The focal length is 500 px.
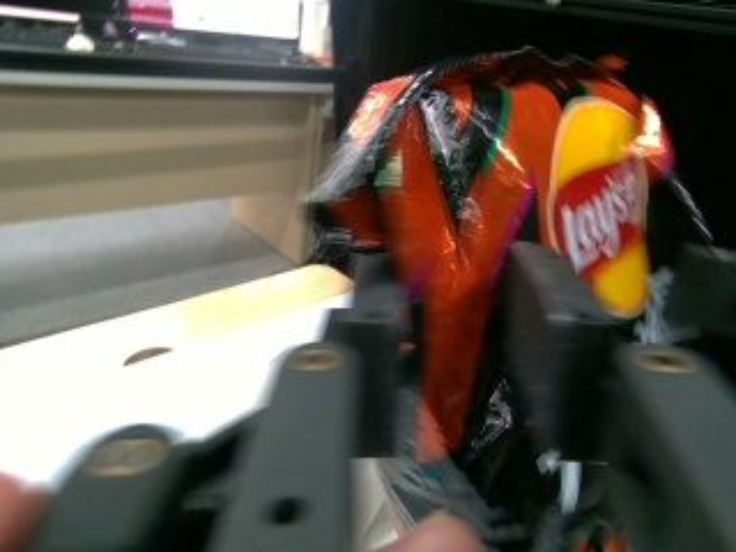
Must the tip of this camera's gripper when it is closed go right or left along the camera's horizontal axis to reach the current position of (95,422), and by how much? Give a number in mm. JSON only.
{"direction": "left", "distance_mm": 206}

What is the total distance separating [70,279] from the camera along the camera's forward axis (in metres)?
1.775

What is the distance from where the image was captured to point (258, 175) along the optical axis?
1.776 metres

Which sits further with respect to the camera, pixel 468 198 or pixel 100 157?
pixel 100 157

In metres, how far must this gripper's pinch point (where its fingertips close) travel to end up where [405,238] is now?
0.023

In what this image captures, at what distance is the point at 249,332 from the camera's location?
47.1 centimetres

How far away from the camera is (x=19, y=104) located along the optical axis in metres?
1.239

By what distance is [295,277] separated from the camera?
0.606m

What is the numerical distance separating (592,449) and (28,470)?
35.3 cm

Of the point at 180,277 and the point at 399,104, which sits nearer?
the point at 399,104

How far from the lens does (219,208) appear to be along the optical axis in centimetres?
245.8

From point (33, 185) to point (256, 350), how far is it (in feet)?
3.936

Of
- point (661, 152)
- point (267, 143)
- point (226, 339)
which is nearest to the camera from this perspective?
point (661, 152)

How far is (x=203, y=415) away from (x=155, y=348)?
11.4 cm

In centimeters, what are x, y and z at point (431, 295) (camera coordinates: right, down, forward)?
(1.7, 0.5, 12.8)

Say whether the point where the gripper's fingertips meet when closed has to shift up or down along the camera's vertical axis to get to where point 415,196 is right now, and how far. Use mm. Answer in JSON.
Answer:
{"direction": "up", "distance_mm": 23}

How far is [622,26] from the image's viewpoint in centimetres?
91.0

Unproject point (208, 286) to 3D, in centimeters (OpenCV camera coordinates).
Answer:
(-57.1, 3.7, 184.8)

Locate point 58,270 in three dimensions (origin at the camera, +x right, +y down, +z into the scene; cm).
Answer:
(-106.9, -2.0, 181.2)

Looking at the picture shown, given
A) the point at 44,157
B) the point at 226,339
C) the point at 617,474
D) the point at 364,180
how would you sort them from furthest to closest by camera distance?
the point at 44,157 > the point at 226,339 > the point at 364,180 > the point at 617,474

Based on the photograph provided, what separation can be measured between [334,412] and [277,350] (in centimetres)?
39.7

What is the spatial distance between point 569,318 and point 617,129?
0.101 meters

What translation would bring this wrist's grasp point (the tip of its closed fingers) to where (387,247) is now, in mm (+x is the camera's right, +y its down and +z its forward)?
(-13, -9, 19)

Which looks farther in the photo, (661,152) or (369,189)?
(661,152)

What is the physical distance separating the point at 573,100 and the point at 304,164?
1.792 metres

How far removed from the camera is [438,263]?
12.9 cm

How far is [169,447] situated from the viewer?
0.210 ft
